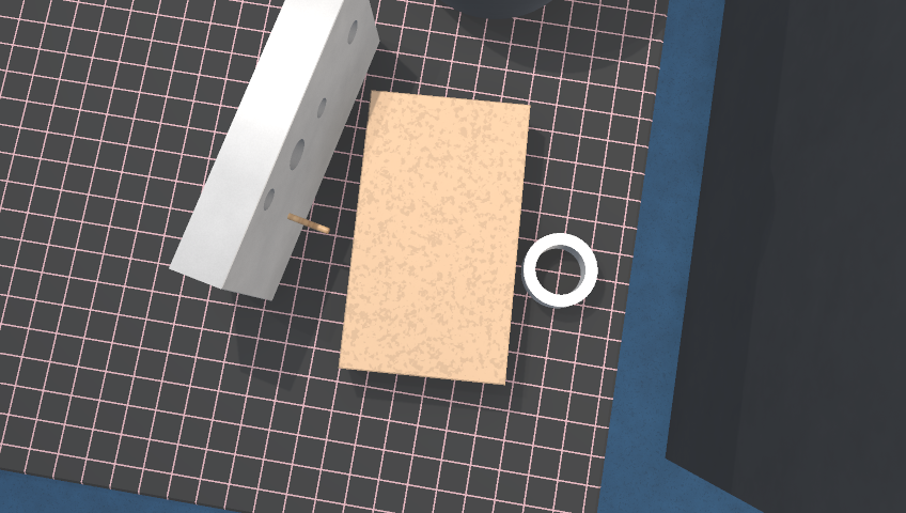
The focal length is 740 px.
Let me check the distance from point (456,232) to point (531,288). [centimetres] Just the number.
6.0
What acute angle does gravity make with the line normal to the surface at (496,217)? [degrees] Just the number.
0
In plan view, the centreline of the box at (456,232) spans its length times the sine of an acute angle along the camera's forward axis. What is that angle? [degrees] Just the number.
84
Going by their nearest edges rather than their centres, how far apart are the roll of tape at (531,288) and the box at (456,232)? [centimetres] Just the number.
0.6
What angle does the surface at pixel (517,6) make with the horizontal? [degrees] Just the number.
82
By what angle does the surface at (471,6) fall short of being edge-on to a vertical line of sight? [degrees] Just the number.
8
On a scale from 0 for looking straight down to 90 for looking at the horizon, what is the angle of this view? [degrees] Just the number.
7
